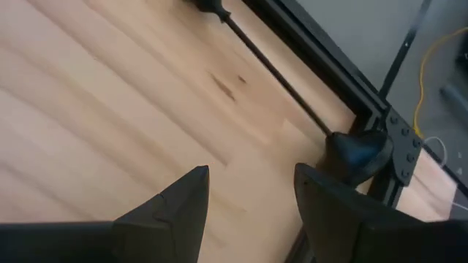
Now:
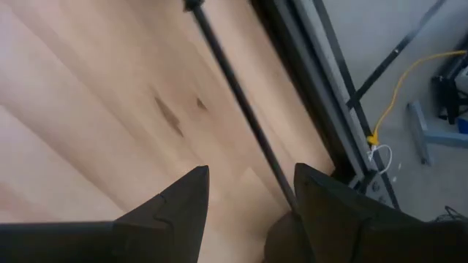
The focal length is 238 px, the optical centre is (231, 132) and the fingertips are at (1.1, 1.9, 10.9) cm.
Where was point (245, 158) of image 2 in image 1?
[281, 111]
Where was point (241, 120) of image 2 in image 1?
[274, 83]
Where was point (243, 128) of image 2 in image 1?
[276, 89]
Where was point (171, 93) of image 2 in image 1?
[222, 74]
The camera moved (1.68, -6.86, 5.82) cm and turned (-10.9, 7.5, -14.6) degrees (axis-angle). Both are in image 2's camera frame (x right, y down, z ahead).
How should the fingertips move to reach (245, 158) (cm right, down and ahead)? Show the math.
Match in image 1: (281, 111)
Lens distortion: small
With the camera's turn undone = (281, 111) rotated by (10.9, -7.5, 14.6) degrees = (260, 75)
Shift in y = 75 - 158 = -83 px
Pixels from centre = 75 - 132 = -57 px
Depth = (focal length * move down - pixels from centre * move ahead) / shift = (238 * (-6.86) - (-57) * 5.82) / (-83) = (-1632.68 - (-331.74)) / (-83) = -1300.94 / (-83) = 15.7 cm
Right of the camera = (x - centre x) * depth / focal length = (245 - 231) * 15.7 / 238 = 0.9 cm
Down from the camera = (y - centre y) * depth / focal length = (158 - 132) * 15.7 / 238 = 1.7 cm
Offset = (right, down, depth) - fingertips = (0.9, 1.7, 15.7) - (1.1, 1.9, 10.9) = (-0.2, -0.2, 4.8) cm
Would closing now pinch that exact spot? no
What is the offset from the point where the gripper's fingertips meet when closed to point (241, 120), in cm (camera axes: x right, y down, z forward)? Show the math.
Match in image 1: (274, 83)
Lens distortion: small
With the camera's turn undone = (274, 83) rotated by (10.9, -7.5, 14.6) degrees = (261, 44)
Shift in y = 44 - 120 = -76 px
Pixels from centre = 44 - 132 = -88 px
Depth = (focal length * move down - pixels from centre * move ahead) / shift = (238 * (-6.86) - (-88) * 5.82) / (-76) = (-1632.68 - (-512.16)) / (-76) = -1120.52 / (-76) = 14.7 cm
Right of the camera = (x - centre x) * depth / focal length = (241 - 231) * 14.7 / 238 = 0.6 cm
Down from the camera = (y - centre y) * depth / focal length = (120 - 132) * 14.7 / 238 = -0.7 cm
Offset = (right, down, depth) - fingertips = (0.6, -0.7, 14.7) - (1.1, 1.9, 10.9) = (-0.5, -2.6, 3.8) cm
Would closing now pinch that exact spot? no
